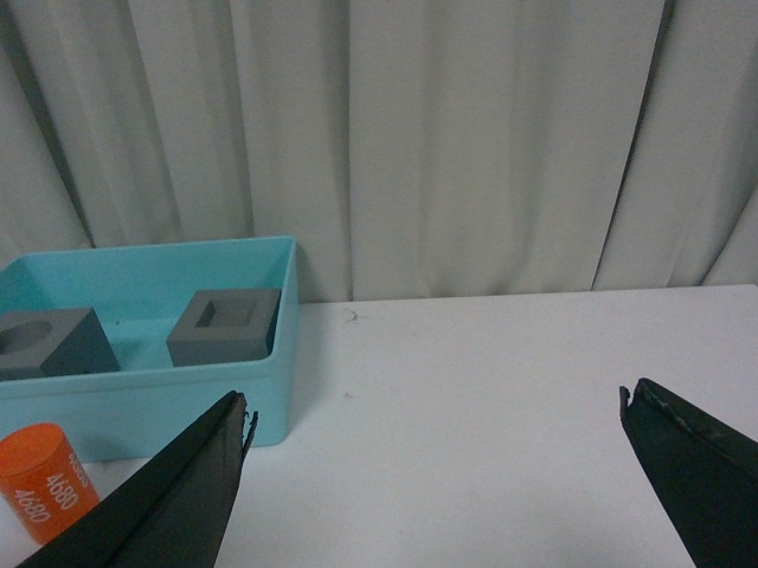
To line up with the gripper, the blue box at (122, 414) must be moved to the right in this image.
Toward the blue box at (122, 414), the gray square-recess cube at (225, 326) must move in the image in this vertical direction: down.
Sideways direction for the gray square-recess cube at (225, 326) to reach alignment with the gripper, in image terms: right.
